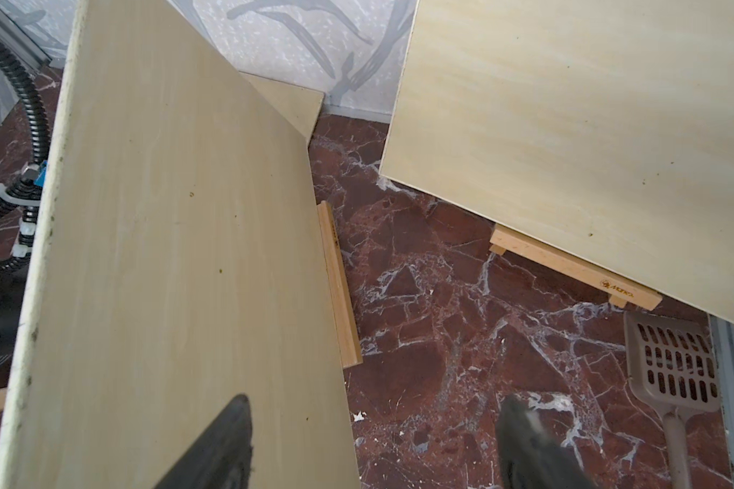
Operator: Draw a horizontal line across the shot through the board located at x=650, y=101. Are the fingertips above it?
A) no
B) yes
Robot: A
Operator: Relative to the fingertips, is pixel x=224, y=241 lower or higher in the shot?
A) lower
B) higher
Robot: B
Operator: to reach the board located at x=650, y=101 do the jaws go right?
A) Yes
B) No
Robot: A
